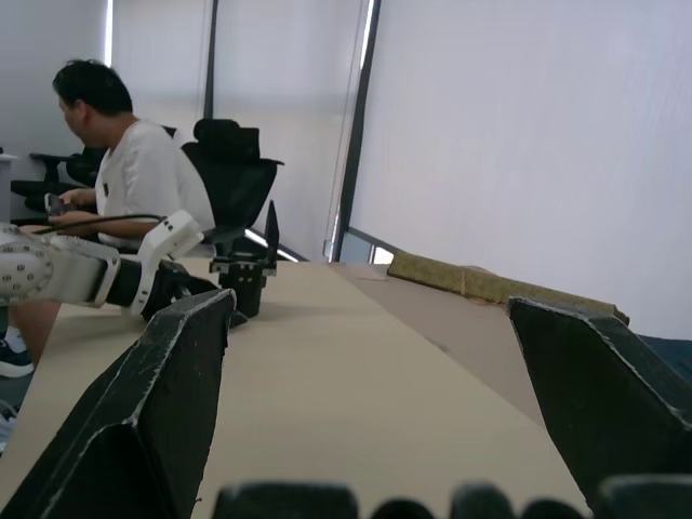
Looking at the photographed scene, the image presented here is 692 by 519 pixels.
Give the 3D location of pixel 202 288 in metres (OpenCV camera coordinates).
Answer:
(-0.167, 0.030, 0.479)

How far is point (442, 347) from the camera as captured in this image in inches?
19.78

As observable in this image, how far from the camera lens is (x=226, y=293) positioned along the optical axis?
99 millimetres

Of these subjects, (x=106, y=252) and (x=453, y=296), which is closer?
(x=106, y=252)

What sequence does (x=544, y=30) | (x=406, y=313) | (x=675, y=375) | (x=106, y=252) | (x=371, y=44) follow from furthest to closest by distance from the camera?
1. (x=371, y=44)
2. (x=544, y=30)
3. (x=406, y=313)
4. (x=106, y=252)
5. (x=675, y=375)

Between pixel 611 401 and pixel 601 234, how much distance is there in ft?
3.024

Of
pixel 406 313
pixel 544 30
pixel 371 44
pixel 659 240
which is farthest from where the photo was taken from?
pixel 371 44

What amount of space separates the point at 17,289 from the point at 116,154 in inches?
37.04

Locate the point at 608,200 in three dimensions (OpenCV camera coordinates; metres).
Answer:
(0.523, -0.125, 0.856)

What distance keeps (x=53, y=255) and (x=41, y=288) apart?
0.096 ft

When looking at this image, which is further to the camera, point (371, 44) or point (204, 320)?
point (371, 44)

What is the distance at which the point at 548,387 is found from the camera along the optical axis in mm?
87

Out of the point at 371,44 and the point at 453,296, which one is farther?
the point at 371,44

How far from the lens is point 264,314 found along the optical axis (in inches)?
20.05

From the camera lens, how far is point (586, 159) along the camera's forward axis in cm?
89.8

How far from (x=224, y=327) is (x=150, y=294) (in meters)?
0.382

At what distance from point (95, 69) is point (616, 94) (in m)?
1.252

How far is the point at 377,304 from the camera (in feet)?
2.030

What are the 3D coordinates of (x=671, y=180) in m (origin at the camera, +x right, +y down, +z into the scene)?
(0.588, -0.151, 0.770)

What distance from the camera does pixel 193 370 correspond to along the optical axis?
0.243 ft

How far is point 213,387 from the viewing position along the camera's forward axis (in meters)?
0.087

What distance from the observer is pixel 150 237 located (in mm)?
445

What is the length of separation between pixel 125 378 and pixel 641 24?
3.569 ft
